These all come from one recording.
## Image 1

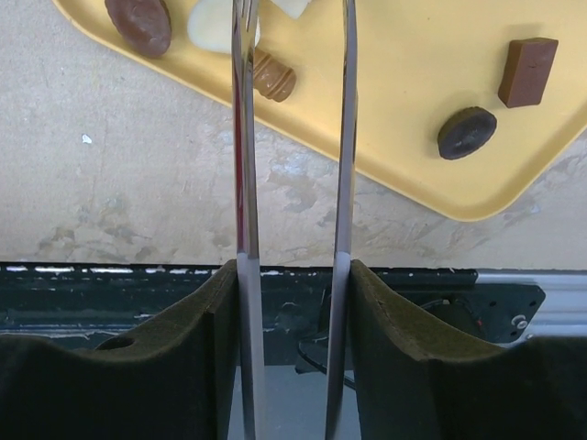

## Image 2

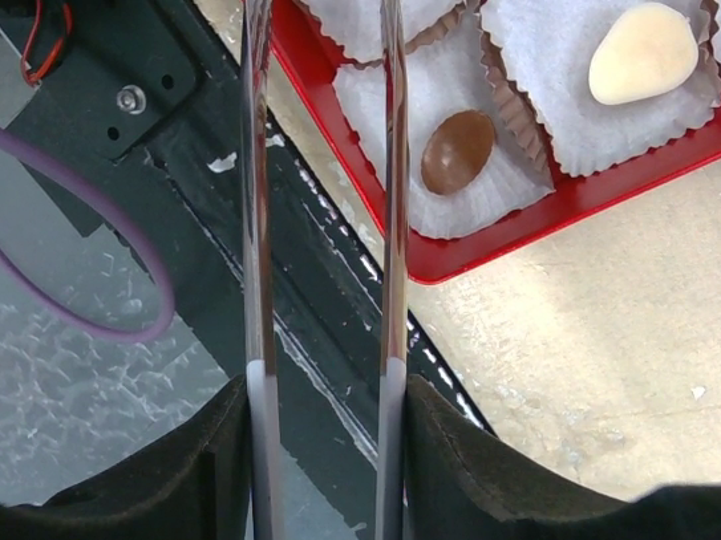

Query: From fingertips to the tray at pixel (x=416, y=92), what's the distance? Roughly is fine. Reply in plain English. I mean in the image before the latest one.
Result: Roughly 148 mm.
